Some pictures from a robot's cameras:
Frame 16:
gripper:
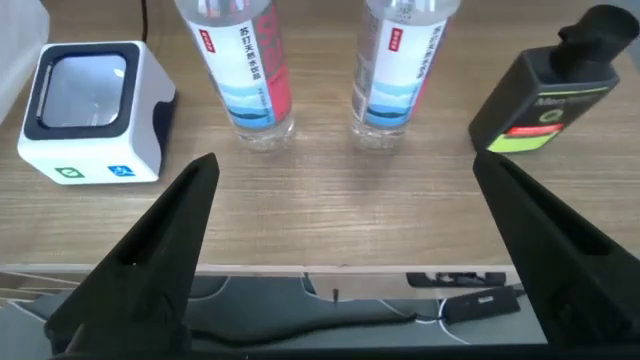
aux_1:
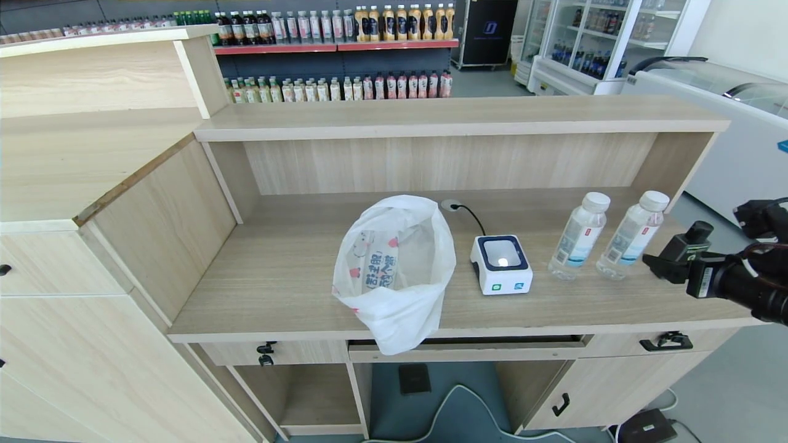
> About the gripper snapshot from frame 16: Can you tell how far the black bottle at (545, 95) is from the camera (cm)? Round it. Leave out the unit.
25
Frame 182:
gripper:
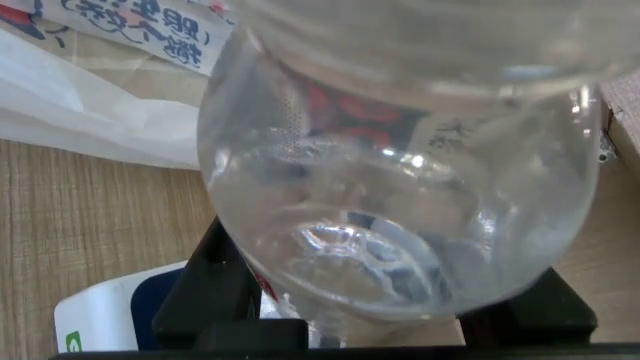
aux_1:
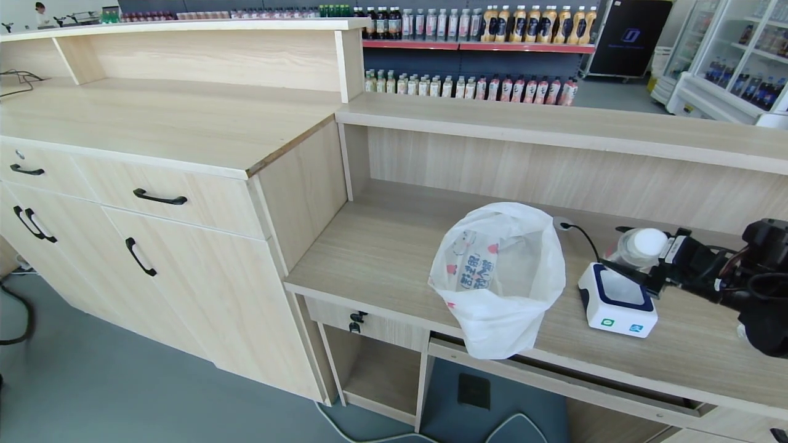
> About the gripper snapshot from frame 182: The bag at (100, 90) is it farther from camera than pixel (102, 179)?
No.
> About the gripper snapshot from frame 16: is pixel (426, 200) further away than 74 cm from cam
No.
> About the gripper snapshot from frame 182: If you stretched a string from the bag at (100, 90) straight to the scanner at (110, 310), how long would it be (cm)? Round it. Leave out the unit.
10
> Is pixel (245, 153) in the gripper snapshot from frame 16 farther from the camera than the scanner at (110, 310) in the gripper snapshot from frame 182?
Yes.
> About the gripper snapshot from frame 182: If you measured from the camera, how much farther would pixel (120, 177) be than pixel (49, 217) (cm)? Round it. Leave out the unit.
4
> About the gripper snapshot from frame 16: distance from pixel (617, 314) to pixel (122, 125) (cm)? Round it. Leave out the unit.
31
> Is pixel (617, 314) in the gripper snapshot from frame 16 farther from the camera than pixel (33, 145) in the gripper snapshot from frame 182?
No.
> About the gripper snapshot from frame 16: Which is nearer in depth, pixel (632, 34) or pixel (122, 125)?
pixel (632, 34)
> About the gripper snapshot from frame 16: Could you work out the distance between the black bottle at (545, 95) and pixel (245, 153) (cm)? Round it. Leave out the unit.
27
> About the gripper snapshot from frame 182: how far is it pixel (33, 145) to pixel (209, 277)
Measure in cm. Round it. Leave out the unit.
19
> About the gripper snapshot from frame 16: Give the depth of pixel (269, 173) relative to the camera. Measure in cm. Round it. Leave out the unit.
33
